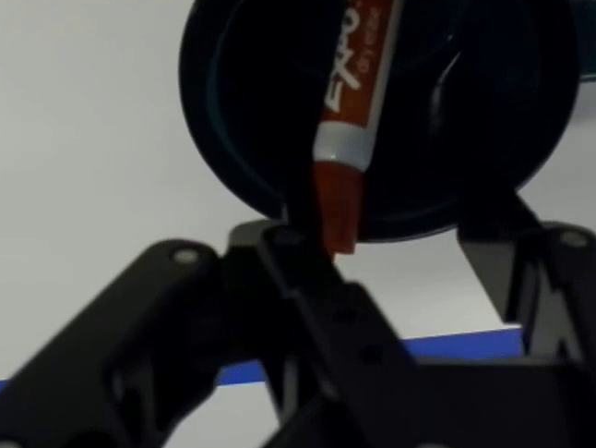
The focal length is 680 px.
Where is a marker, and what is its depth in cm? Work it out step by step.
Position in the image: (359, 55)
Edges: (327, 84), (384, 95)
Size in pixels = sqrt((384 - 327)^2 + (95 - 84)^2) = 58 px
True size: about 1.7 cm
Distance from the camera = focal length * true size / size in pixels = 680 * 1.7 / 58 = 19.9 cm
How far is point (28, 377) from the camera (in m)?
0.09
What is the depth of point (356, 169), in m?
0.19
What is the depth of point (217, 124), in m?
0.19
